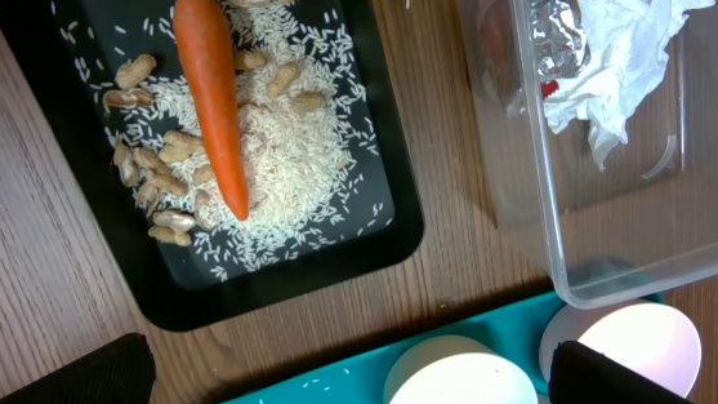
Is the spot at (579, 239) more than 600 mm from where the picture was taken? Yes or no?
no
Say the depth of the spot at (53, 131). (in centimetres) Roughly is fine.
22 cm.
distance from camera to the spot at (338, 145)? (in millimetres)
Maybe 284 mm.
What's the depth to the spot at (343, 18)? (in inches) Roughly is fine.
The depth is 11 in.
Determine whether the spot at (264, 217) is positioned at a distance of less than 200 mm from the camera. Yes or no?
no
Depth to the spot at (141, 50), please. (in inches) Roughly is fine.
10 in or so.
